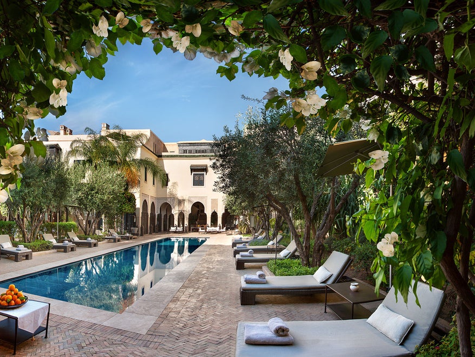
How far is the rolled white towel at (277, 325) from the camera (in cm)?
384.8
